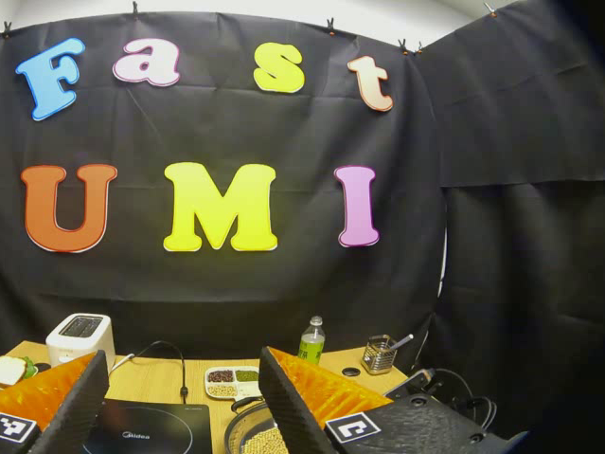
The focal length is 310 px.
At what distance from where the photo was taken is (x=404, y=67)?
1.079 meters

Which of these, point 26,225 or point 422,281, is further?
point 422,281

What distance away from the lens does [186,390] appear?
0.573m

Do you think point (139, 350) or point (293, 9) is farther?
point (293, 9)

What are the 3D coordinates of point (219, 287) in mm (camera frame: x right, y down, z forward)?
(-236, 202, 841)

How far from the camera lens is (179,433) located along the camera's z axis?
1.255 feet

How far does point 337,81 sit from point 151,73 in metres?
0.642

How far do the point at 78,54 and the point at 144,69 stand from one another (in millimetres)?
252

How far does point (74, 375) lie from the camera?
0.277ft

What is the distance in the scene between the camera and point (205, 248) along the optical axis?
2.712 ft

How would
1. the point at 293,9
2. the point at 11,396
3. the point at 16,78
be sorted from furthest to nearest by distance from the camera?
the point at 293,9 → the point at 16,78 → the point at 11,396

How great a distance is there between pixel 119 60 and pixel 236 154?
20.92 inches

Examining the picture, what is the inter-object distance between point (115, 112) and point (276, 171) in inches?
21.03

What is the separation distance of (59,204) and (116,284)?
322 millimetres

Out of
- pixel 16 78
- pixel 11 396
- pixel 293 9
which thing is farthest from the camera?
pixel 293 9

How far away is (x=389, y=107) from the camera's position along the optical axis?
1047mm

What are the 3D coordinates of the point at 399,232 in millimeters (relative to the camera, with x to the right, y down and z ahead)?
(352, 23, 1051)

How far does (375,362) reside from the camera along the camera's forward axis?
29.10 inches

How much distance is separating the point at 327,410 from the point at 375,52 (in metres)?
1.327

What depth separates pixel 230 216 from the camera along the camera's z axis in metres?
0.850

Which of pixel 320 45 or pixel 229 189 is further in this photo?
pixel 320 45

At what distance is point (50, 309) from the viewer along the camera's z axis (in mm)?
623

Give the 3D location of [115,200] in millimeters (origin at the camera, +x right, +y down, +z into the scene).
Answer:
(-510, -87, 719)
